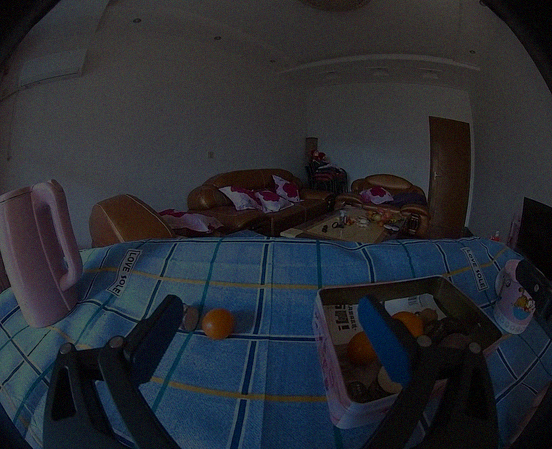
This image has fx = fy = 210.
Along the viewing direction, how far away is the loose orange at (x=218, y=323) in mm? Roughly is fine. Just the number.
214
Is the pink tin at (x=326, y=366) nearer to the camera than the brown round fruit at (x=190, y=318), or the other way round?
pink tin
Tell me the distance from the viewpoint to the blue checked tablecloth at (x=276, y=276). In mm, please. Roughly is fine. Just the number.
292
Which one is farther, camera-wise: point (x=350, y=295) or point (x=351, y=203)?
point (x=351, y=203)
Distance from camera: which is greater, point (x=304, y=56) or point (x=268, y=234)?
point (x=304, y=56)
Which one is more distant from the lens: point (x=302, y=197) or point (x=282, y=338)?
point (x=302, y=197)
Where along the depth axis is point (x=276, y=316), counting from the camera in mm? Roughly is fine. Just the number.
253
